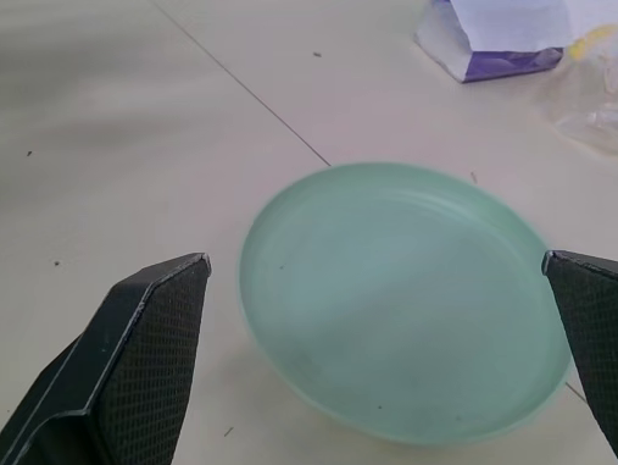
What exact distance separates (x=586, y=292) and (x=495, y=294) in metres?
0.224

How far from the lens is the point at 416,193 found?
0.351 metres

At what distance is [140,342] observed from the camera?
6.8cm

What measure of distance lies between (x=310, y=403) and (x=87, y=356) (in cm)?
18.0

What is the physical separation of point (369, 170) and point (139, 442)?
30.7 cm

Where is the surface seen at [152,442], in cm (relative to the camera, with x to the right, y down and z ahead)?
(-2.3, 3.1, 7.1)

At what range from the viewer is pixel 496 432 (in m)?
0.216

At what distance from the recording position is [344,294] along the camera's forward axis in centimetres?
28.4

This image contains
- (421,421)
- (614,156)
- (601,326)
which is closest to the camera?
(601,326)

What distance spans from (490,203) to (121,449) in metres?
0.327

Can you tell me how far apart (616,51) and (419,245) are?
33.4 cm

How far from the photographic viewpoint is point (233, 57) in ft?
1.544

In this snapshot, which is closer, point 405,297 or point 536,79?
point 405,297

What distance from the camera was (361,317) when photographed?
275mm

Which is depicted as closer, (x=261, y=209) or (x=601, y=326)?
(x=601, y=326)

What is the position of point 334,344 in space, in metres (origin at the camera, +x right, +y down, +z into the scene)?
(0.014, 0.060, 0.259)

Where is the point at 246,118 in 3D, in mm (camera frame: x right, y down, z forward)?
(-52, -94, 405)

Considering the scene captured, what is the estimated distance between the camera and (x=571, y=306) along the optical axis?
9.3 cm

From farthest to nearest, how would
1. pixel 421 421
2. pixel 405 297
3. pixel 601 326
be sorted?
pixel 405 297 → pixel 421 421 → pixel 601 326

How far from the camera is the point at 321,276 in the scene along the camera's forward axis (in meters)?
0.291

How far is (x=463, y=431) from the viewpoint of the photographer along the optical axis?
0.228 m

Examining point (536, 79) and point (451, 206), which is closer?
point (451, 206)

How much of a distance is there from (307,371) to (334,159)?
0.188 metres
